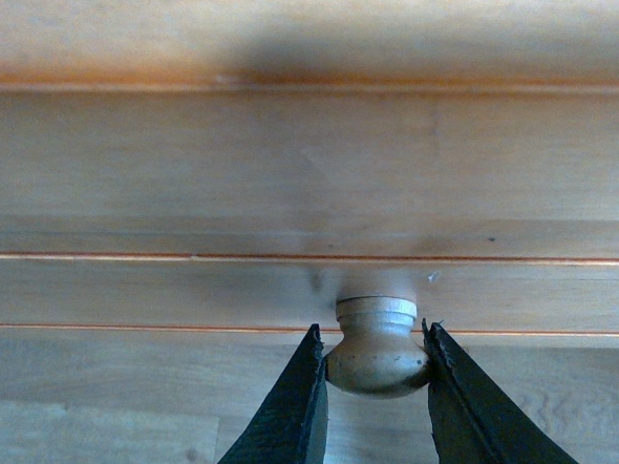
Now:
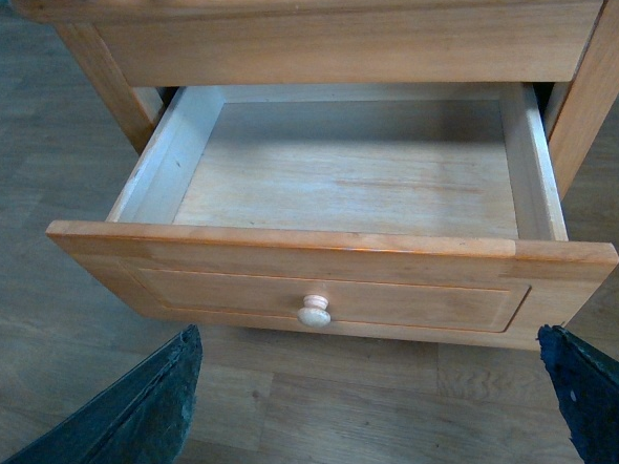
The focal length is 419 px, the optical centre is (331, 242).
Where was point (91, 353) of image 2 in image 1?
out of view
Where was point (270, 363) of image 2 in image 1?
[210, 401]
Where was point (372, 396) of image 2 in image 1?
[376, 442]
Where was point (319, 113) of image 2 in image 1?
out of view
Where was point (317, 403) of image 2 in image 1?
hidden
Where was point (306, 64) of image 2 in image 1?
out of view
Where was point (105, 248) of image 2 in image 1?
out of view
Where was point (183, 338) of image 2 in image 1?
on the gripper
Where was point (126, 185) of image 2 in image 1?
out of view
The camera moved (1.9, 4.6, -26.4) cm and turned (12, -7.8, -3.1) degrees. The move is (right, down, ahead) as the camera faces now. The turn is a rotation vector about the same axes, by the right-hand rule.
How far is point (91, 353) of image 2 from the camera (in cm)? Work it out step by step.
In image 1: out of view, so can't triangulate
Estimated depth ≈ 69.2 cm
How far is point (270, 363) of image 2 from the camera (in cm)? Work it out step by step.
In image 1: (210, 401)
Lens distortion: small
Without the rotation = (210, 401) rotated by (-12, 7.8, 3.1) degrees = (249, 498)
Disparity in y = 498 - 363 = 135 px
Pixels from centre = 498 - 242 = 256 px
Depth = (focal length · move down - pixels from centre · move ahead) / disparity = (419 · 4.6 - 256 · (-26.4)) / 135 = (1927.4 - (-6758.4)) / 135 = 8685.8 / 135 = 64.3 cm
